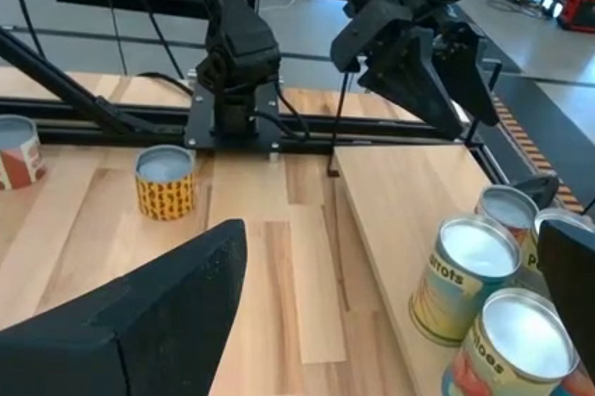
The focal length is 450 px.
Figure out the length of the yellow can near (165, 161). 9 centimetres
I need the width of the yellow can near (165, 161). 6 centimetres
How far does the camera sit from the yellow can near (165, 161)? 51 centimetres
